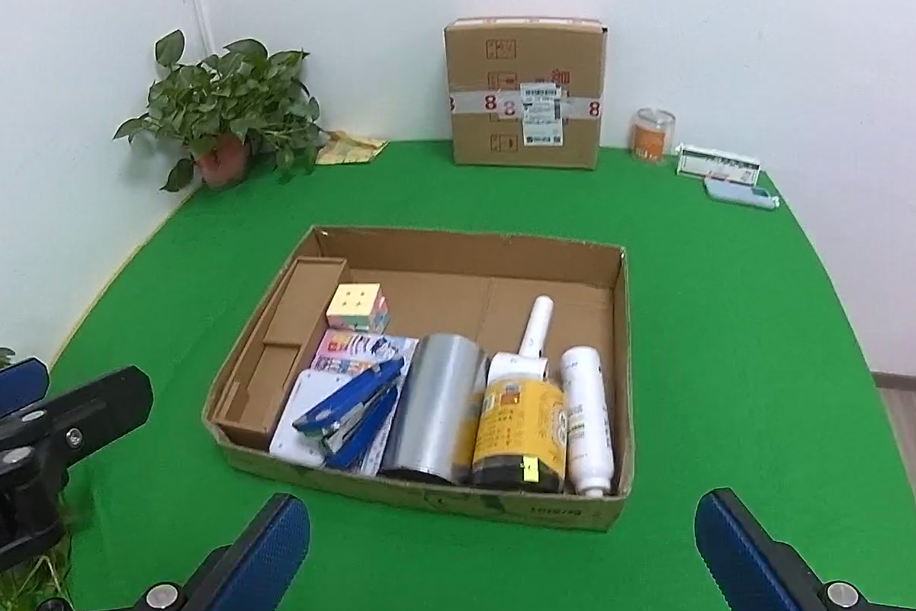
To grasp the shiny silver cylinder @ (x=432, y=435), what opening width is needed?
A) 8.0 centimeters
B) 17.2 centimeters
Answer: A
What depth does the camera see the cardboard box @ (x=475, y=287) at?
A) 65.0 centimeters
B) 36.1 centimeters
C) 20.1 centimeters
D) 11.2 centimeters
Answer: A
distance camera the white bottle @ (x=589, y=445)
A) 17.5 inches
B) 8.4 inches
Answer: A
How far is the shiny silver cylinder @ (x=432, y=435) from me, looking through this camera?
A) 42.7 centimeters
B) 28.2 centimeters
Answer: A
